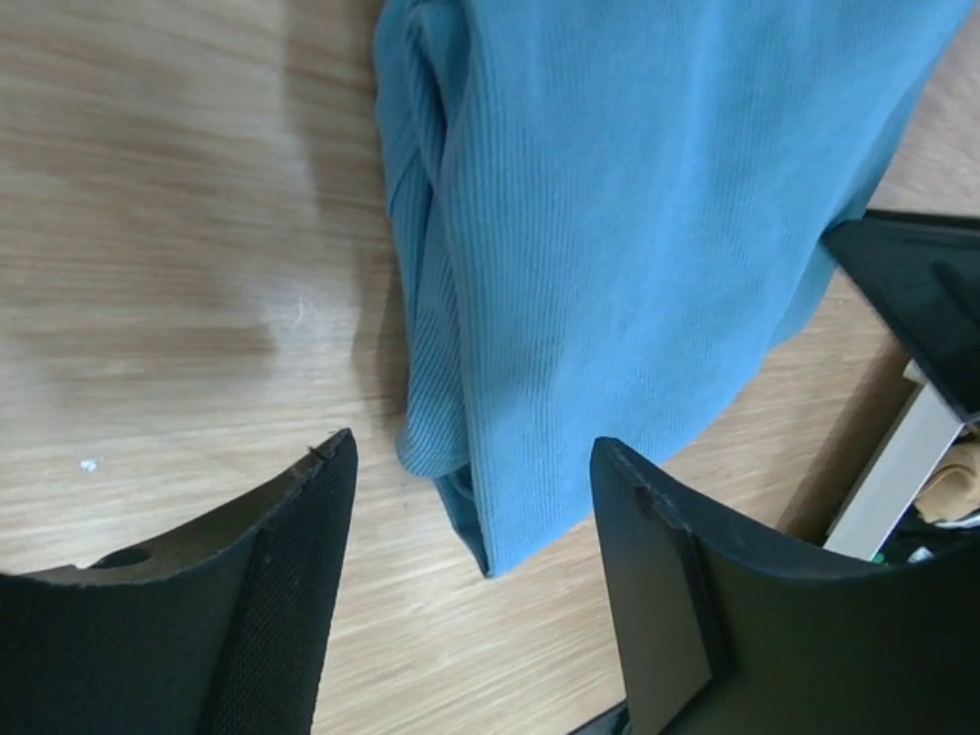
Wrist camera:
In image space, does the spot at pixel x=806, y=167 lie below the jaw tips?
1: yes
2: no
2
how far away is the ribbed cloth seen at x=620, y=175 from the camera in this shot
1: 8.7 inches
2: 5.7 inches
2
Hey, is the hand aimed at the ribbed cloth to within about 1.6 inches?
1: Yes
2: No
2
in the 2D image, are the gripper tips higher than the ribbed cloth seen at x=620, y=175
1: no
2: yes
1
